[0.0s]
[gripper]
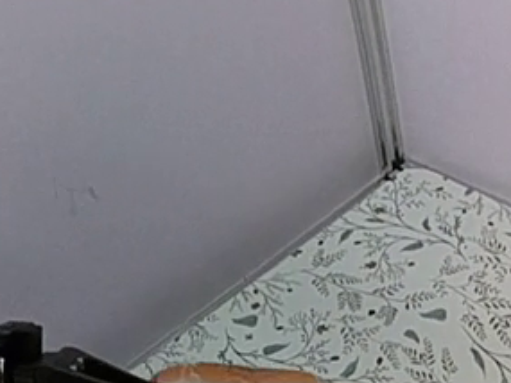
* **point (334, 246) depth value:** 0.797 m.
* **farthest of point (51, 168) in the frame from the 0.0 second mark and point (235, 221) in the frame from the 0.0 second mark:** Point (235, 221) in the frame from the 0.0 second mark.
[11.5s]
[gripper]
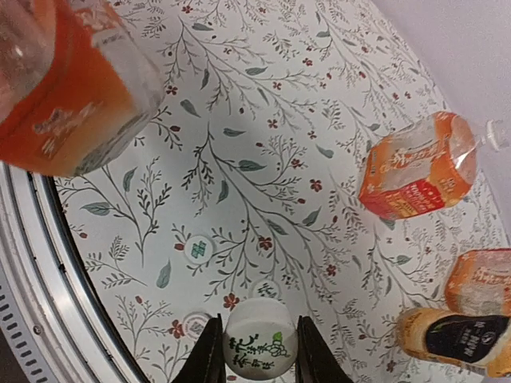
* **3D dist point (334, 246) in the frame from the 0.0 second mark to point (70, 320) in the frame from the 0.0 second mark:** 0.350 m.
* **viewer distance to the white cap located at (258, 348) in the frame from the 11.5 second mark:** 0.074 m.
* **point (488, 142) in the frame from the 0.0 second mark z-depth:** 0.772 m.
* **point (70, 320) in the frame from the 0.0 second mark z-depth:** 0.701 m.
